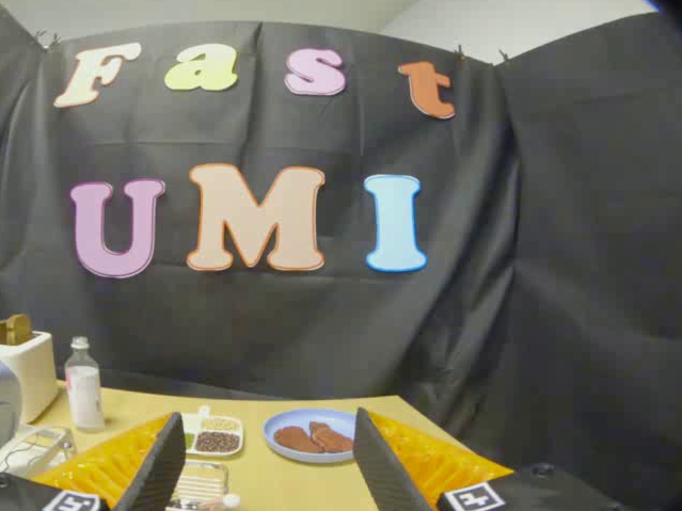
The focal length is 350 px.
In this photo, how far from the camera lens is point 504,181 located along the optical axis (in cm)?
103.1

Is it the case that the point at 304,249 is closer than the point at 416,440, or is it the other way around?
the point at 416,440

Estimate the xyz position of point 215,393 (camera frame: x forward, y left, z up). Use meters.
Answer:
(0.857, 0.340, -0.441)

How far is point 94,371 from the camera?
450 millimetres

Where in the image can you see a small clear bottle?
[83, 384]

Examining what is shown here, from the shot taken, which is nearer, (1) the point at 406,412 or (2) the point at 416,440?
(2) the point at 416,440

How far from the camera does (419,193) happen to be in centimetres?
100.6

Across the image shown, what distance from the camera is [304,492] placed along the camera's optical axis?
1.209ft

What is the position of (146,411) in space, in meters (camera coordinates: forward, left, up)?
(0.574, 0.391, -0.371)

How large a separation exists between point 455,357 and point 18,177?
4.931 feet

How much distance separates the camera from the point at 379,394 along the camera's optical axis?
2.890ft

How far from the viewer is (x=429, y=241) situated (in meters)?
0.981

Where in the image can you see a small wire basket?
(194, 508)

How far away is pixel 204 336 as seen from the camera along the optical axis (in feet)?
2.842

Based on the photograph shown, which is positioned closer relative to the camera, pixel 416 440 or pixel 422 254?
pixel 416 440

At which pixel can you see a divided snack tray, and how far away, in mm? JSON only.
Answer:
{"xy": [212, 433], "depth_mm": 499}

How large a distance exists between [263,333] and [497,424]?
0.766 m

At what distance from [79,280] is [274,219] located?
0.611 meters

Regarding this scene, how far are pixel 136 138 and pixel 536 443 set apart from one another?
154.5 cm

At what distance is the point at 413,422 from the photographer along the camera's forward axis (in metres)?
0.614

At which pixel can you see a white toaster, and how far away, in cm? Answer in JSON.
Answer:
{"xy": [17, 364], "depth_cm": 36.9}
